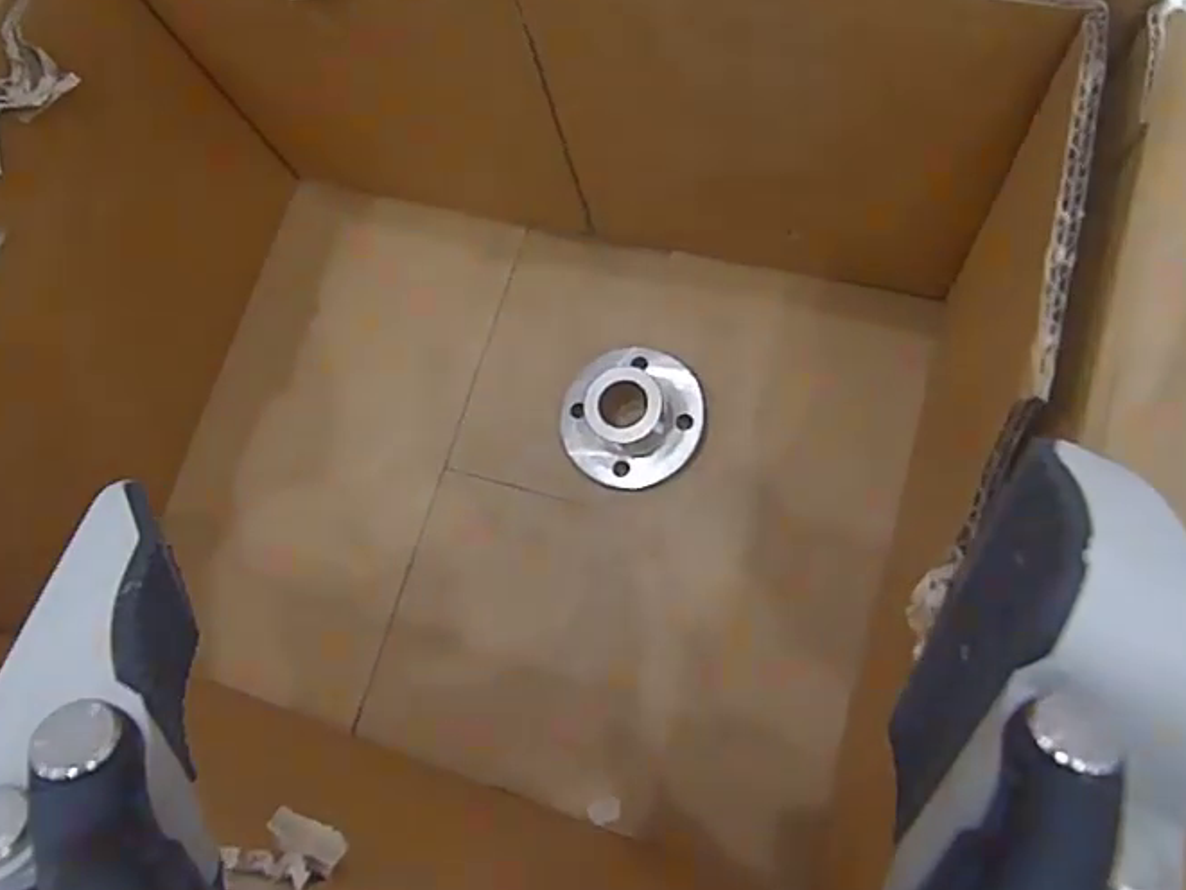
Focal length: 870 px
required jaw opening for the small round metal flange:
2.2 inches
